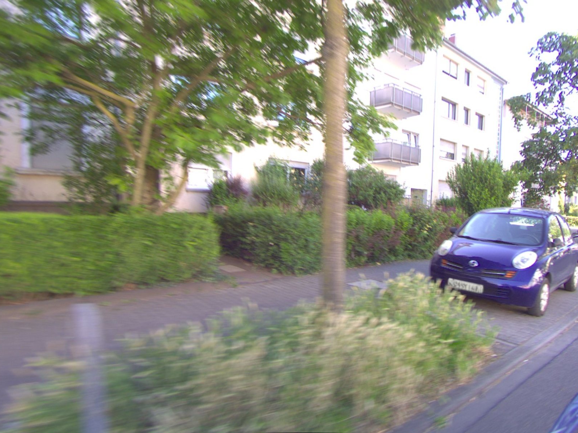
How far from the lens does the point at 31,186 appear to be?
32.9 ft

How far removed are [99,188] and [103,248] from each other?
4.00 m

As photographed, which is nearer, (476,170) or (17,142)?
(17,142)

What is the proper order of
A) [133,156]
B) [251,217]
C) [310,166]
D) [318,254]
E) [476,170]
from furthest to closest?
[310,166] → [476,170] → [251,217] → [318,254] → [133,156]

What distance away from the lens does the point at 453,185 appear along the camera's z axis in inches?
512

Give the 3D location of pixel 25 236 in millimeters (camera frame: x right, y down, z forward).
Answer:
(-3033, 219, 4269)

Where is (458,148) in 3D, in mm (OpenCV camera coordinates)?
(12300, -4737, 25356)

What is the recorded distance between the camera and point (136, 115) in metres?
5.89

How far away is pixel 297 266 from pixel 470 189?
8.45 metres

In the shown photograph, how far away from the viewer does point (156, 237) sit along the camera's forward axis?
5.24 metres

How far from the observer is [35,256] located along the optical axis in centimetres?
436

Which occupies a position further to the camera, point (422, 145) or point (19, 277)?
point (422, 145)

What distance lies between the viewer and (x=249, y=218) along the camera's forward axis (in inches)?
317

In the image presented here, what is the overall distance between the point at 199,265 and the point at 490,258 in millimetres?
4430

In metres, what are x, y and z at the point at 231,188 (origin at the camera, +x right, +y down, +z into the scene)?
(-1.87, -0.87, 11.72)

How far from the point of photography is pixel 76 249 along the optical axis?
4656mm

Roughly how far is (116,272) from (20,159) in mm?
7221

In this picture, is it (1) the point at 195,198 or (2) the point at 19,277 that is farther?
(1) the point at 195,198

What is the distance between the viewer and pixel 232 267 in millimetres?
7279

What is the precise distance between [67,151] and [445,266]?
1052 cm

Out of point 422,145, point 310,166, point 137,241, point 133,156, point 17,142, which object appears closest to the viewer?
point 137,241

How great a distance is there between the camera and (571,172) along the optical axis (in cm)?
1237

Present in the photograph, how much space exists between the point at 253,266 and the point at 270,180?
19.7 feet
